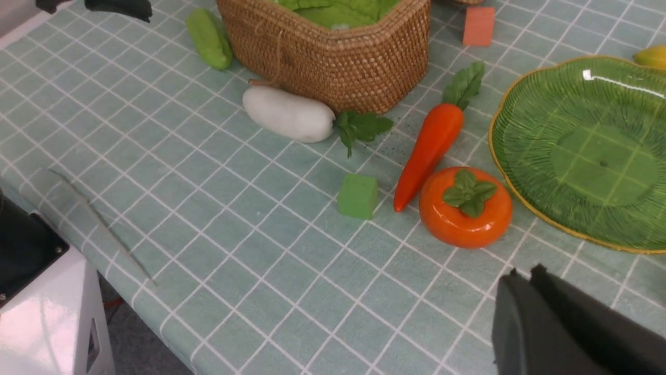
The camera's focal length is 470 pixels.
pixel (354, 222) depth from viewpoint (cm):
51.4
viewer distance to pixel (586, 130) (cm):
54.4
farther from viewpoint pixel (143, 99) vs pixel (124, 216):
pixel (143, 99)
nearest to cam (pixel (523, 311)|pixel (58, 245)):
pixel (523, 311)
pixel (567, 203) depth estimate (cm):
49.5
